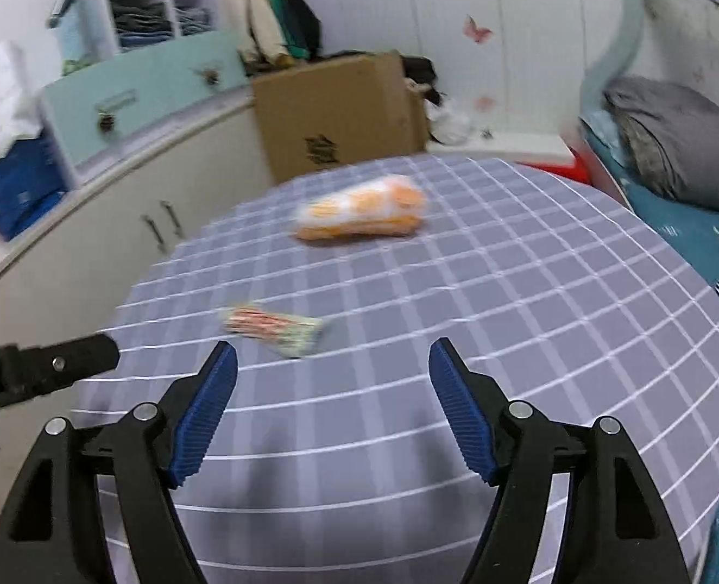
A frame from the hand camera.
Query: Depth reading at the point at (227,500)? In centimeters, please. Answer in JSON.
Result: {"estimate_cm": 14.8}
Query: How distant is the point at (139,232) from the point at (63,176)? In centimeters, please. Answer in JSON.
Result: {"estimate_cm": 29.4}
Query: does the camera sit more than 42 cm from the point at (139,232)
Answer in JSON.
Result: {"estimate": true}
Query: How far from the camera would you say the point at (284,85) is? In centimeters, please. Answer in JSON.
Result: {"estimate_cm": 89.2}
Query: What depth does the camera see the point at (242,73) at? In centimeters, please. Answer in JSON.
Result: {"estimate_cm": 98.8}
Query: Camera-wise, the point at (264,454) or the point at (326,282), which is closer? Answer in JSON.
Result: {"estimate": "point at (264,454)"}
